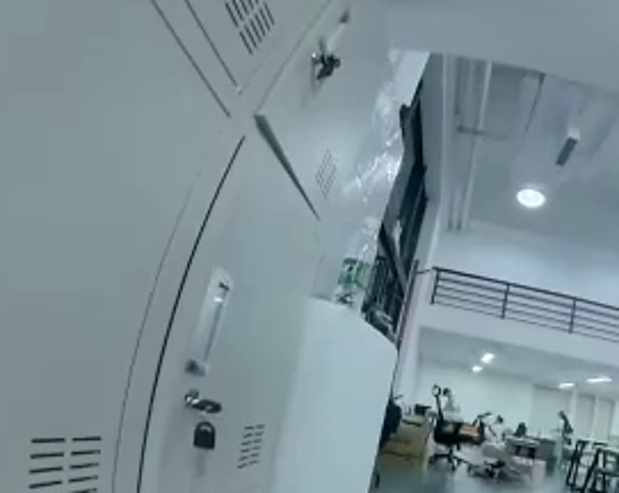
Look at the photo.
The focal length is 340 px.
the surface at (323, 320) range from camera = 0.627 meters
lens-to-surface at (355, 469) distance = 0.758 meters
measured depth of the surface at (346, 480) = 0.705 meters
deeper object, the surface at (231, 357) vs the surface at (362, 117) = The surface at (362, 117)
